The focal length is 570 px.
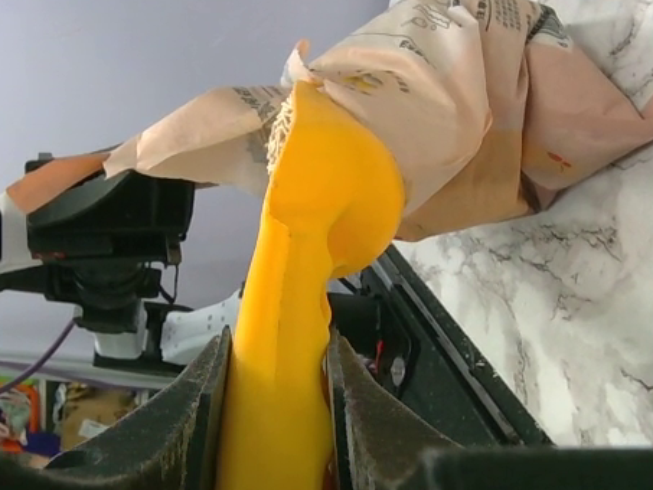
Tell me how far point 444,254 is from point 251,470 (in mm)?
392

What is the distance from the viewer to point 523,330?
0.349 m

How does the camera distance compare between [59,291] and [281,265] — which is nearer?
[281,265]

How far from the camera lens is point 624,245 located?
275 mm

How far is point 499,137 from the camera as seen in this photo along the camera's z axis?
291mm

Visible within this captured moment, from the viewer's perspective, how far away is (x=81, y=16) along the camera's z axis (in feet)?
2.360

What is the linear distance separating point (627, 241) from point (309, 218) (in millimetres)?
180

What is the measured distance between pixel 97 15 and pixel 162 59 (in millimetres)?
94

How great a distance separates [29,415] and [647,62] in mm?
2614

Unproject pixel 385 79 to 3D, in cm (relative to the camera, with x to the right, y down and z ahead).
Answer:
(2.6, -7.2, 25.2)

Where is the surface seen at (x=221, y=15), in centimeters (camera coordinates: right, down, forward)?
(-13.7, -29.9, 74.3)

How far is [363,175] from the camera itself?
0.189m

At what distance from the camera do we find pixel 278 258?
0.505ft

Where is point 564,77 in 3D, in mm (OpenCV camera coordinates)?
(116, -82, 283)

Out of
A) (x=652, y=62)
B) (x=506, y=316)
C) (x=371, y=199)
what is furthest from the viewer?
(x=506, y=316)

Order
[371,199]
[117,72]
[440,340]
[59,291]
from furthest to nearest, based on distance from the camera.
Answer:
[117,72], [440,340], [59,291], [371,199]

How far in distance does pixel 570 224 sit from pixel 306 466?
26.0 centimetres

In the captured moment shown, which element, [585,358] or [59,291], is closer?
[585,358]

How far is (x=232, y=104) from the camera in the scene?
0.913 feet

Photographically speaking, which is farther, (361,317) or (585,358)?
(361,317)

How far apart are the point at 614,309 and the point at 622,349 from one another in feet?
0.066

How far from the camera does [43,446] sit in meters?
2.337

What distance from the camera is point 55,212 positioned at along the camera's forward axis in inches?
13.58
